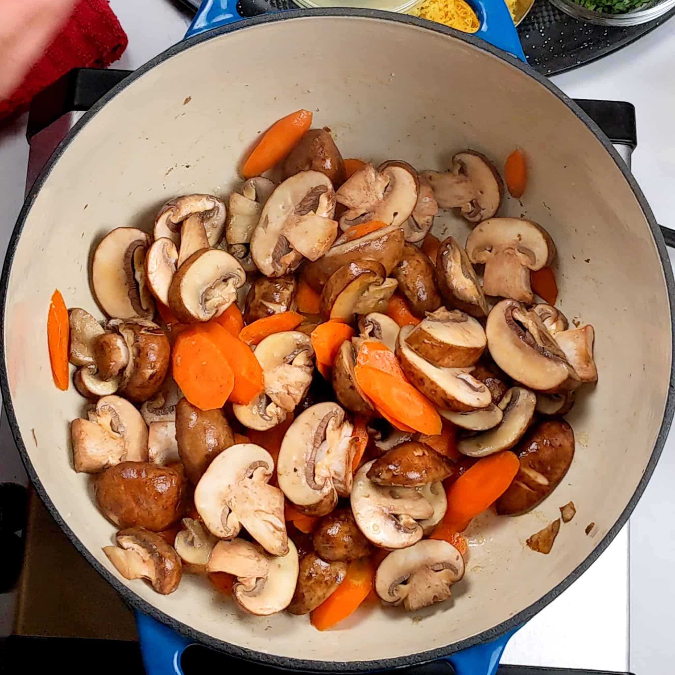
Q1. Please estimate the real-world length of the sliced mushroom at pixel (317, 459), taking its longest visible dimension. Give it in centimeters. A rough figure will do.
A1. 5

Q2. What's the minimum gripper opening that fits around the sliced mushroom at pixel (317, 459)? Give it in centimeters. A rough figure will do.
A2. 3

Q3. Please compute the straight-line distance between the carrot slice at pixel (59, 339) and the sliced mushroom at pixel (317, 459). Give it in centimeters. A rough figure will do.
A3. 12

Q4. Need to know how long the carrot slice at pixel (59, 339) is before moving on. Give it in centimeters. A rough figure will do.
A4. 4

